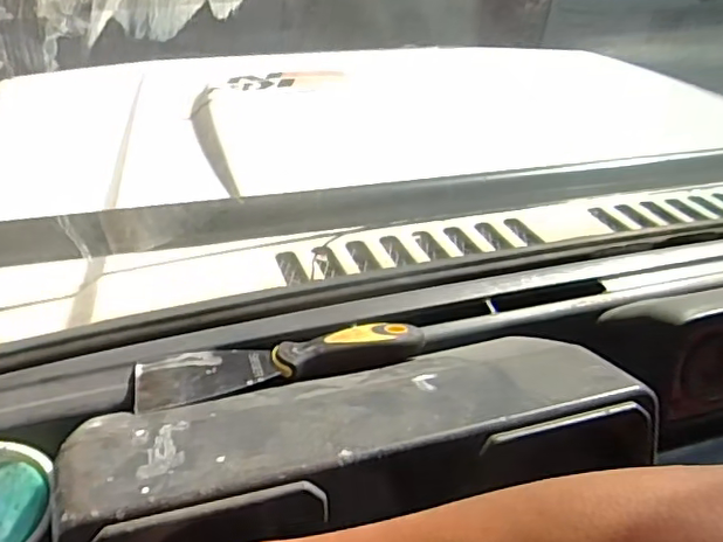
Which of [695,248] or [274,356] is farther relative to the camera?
[695,248]

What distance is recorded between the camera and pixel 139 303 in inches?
26.40

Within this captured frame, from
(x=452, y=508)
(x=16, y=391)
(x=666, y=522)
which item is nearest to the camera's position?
(x=666, y=522)

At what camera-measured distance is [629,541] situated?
0.20 meters

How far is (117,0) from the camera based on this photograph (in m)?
0.22

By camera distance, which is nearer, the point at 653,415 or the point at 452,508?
the point at 452,508

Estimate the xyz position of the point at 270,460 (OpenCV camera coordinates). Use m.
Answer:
(-0.046, 0.097, 0.346)

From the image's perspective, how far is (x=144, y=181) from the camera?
904 millimetres

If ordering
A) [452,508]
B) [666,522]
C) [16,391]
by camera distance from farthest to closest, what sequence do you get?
1. [16,391]
2. [452,508]
3. [666,522]

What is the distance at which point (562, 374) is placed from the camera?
0.43 m

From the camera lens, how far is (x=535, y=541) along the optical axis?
0.21 m

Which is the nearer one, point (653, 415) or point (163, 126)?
point (653, 415)

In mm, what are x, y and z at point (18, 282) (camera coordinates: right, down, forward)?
(-378, 12, 748)

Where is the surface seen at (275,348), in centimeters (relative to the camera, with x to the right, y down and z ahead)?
(-6.2, 5.6, 49.2)

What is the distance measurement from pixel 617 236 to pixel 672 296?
172mm

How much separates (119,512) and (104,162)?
2.570 ft

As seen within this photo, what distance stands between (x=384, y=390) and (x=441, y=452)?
0.222 feet

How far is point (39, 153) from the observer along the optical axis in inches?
40.50

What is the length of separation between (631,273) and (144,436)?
0.45 m

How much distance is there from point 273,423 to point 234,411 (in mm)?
35

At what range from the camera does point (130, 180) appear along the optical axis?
0.91 metres

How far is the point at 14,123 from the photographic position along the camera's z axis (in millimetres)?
1148

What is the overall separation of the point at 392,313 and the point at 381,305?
2.2 centimetres
